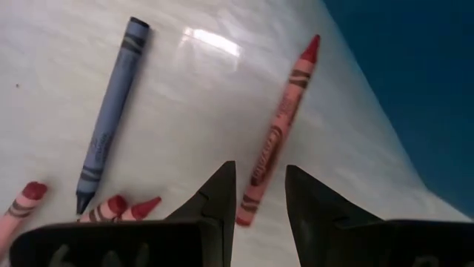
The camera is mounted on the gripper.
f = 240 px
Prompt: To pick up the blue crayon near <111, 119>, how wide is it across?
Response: 11mm

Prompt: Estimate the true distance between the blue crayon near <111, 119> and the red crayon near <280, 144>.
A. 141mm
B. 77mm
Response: B.

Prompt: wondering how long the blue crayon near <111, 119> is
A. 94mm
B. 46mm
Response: A.

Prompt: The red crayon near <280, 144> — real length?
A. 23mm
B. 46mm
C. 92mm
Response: C.

